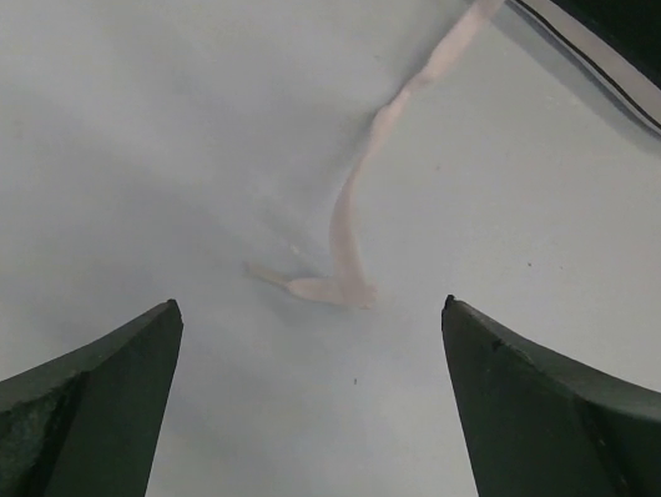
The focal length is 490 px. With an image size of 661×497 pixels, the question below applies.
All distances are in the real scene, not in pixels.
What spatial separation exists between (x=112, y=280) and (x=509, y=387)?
181mm

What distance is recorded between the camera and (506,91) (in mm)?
199

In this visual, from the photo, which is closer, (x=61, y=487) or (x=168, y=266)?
(x=61, y=487)

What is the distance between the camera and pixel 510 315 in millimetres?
216

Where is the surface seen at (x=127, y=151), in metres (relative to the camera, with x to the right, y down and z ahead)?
(-0.088, -0.042, 0.208)

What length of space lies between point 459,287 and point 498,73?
90 millimetres

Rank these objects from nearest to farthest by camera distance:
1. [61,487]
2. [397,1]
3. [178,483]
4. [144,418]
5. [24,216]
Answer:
[61,487], [144,418], [397,1], [24,216], [178,483]

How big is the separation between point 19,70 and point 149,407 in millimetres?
167

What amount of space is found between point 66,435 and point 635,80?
0.20 metres

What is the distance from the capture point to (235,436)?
0.23 meters

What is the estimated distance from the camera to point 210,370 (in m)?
0.23

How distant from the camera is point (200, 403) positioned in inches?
9.03

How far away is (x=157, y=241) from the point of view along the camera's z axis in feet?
0.71

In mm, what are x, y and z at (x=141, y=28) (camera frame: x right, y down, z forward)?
(-78, -91, 199)

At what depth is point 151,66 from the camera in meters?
0.20

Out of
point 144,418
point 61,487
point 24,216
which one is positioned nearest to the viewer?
point 61,487

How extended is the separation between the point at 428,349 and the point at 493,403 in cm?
11.1

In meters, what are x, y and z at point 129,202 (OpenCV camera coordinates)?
(-0.089, -0.020, 0.212)

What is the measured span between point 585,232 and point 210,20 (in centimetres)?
17.9

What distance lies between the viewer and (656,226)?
207 mm

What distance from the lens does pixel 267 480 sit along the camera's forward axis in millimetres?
236

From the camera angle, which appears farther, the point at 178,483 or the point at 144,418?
the point at 178,483

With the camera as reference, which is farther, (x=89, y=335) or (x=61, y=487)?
(x=89, y=335)
